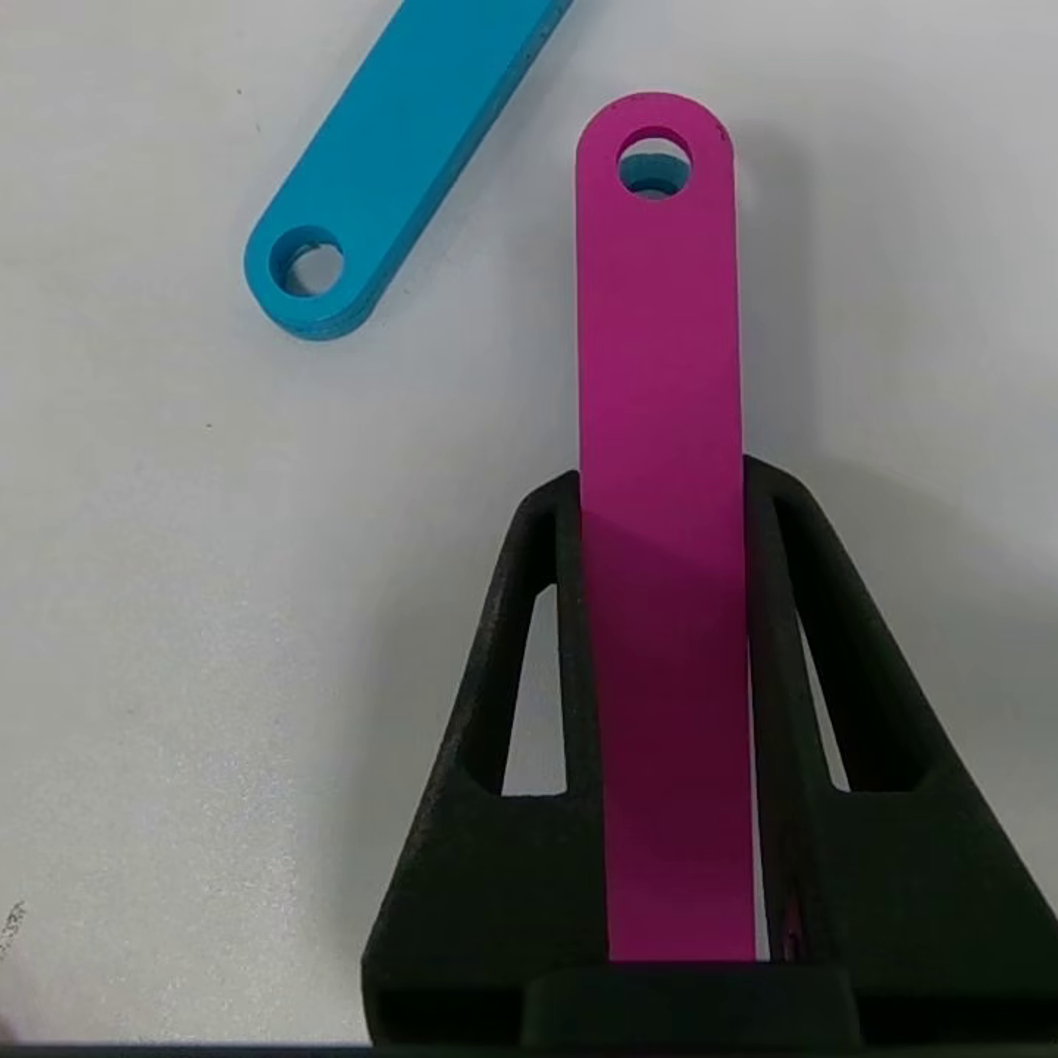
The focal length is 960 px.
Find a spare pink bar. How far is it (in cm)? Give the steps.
Location: (656, 322)
Edge pixels: (580, 531), (743, 524)
Span in pixels = √((743 − 580)² + (531 − 524)²) = 163 px
Physical span ≈ 2.0 cm
Depth = focal length × physical span ÷ span in pixels = 960 × 2.0 ÷ 163 = 11.8 cm
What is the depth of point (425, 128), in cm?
12.9
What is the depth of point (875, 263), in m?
0.131
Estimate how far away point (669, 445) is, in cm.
11.6
